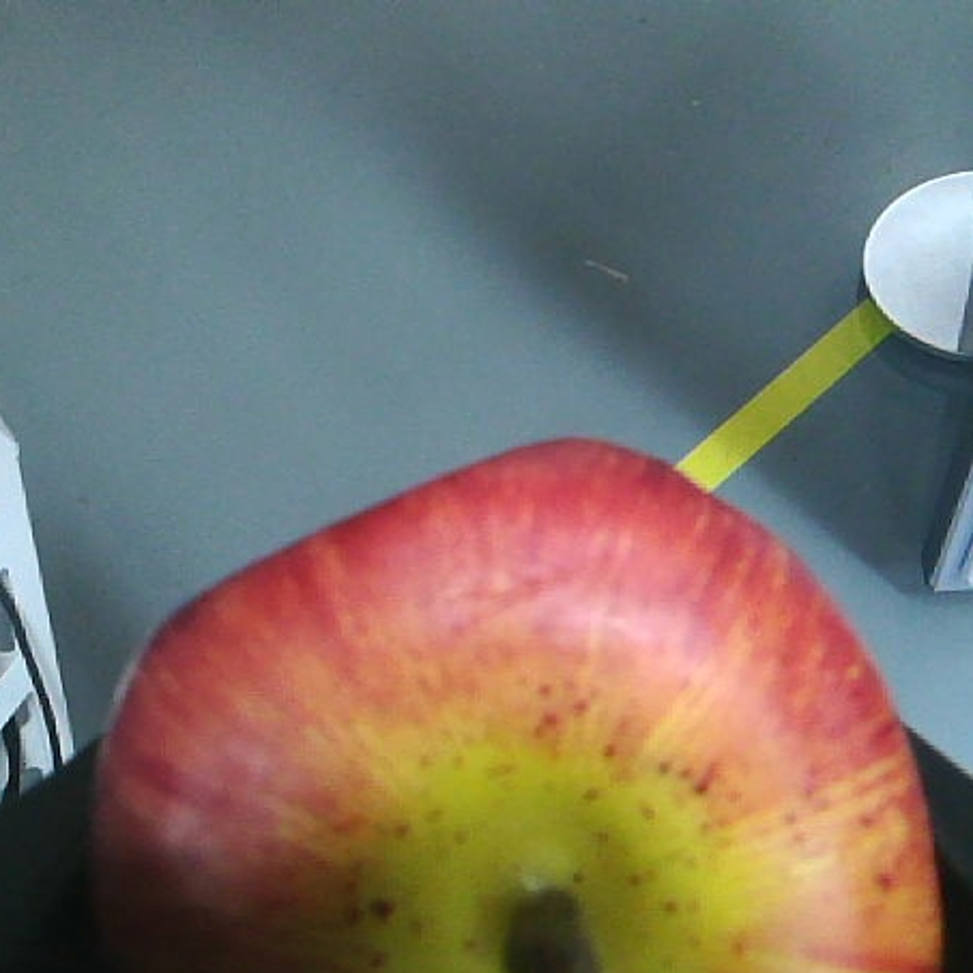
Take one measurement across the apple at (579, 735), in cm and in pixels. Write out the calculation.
Physical size ≈ 6.4 cm
Edge pixels: (108, 735), (903, 735)
Apparent size = 903 − 108 = 795 px
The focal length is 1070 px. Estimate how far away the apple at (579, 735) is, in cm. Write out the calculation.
Depth = focal length × physical size ÷ apparent size = 1070 × 6.4 ÷ 795 = 8.6 cm
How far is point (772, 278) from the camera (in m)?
1.37
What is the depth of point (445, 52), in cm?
172.5
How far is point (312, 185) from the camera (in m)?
1.62
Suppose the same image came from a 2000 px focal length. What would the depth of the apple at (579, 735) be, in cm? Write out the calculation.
Depth = focal length × physical size ÷ apparent size = 2000 × 6.4 ÷ 795 = 16.1 cm
